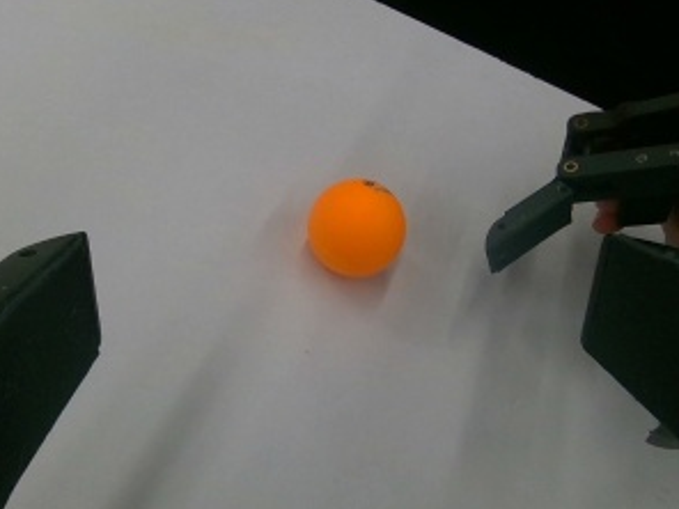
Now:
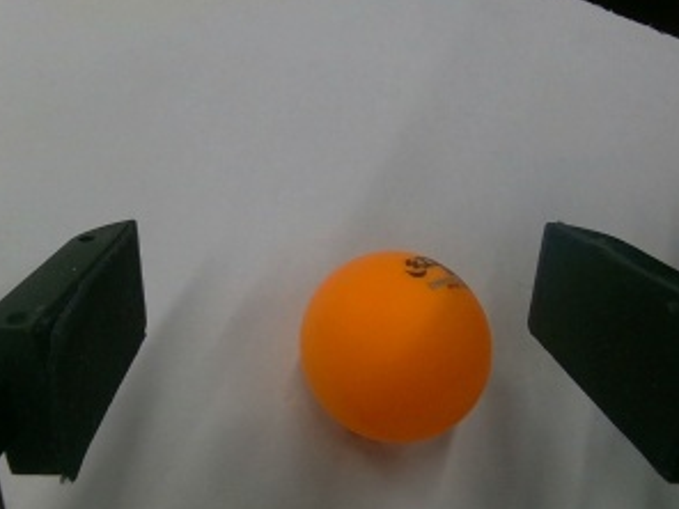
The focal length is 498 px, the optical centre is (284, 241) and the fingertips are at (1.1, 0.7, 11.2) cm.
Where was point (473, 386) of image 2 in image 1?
[398, 240]
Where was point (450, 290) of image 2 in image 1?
[384, 195]
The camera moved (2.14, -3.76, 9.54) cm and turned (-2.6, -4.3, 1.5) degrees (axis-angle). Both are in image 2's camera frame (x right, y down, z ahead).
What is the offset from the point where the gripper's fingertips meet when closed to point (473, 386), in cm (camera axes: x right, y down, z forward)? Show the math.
In image 1: (398, 240)
Lens distortion: small
With the camera's turn undone = (398, 240) rotated by (2.6, 4.3, -1.5) degrees = (438, 214)
Disparity in y = 214 - 386 = -172 px
Pixels from centre = 214 - 241 = -27 px
Depth = (focal length × move down - pixels from centre × move ahead) / disparity = (498 × (-3.76) - (-27) × 9.54) / (-172) = (-1872.48 - (-257.58)) / (-172) = -1614.9 / (-172) = 9.4 cm
Right of the camera = (x - centre x) × depth / focal length = (473 - 284) × 9.4 / 498 = 3.6 cm
Down from the camera = (y - centre y) × depth / focal length = (386 - 241) × 9.4 / 498 = 2.7 cm
Offset = (right, down, depth) - fingertips = (3.6, 2.7, 9.4) - (1.1, 0.7, 11.2) = (2.5, 2.0, -1.8) cm
If I closed now, would that point be between the fingertips? maybe
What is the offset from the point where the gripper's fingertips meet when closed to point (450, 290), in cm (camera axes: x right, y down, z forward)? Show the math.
In image 1: (384, 195)
Lens distortion: small
With the camera's turn undone = (384, 195) rotated by (2.6, 4.3, -1.5) degrees = (423, 168)
Disparity in y = 168 - 290 = -122 px
Pixels from centre = 168 - 241 = -73 px
Depth = (focal length × move down - pixels from centre × move ahead) / disparity = (498 × (-3.76) - (-73) × 9.54) / (-122) = (-1872.48 - (-696.42)) / (-122) = -1176.06 / (-122) = 9.6 cm
Right of the camera = (x - centre x) × depth / focal length = (450 - 284) × 9.6 / 498 = 3.2 cm
Down from the camera = (y - centre y) × depth / focal length = (290 - 241) × 9.6 / 498 = 0.9 cm
Offset = (right, down, depth) - fingertips = (3.2, 0.9, 9.6) - (1.1, 0.7, 11.2) = (2.1, 0.2, -1.6) cm
If I closed now, would that point be between the fingertips? maybe
